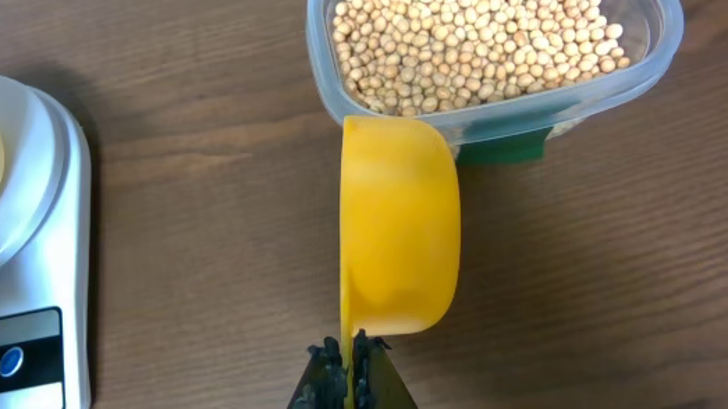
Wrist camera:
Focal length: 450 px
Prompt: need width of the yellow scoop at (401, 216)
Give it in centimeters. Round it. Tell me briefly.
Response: The breadth of the yellow scoop at (401, 216) is about 3 centimeters.

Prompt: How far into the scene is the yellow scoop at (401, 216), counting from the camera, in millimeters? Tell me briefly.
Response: The distance between the lens and the yellow scoop at (401, 216) is 107 millimeters.

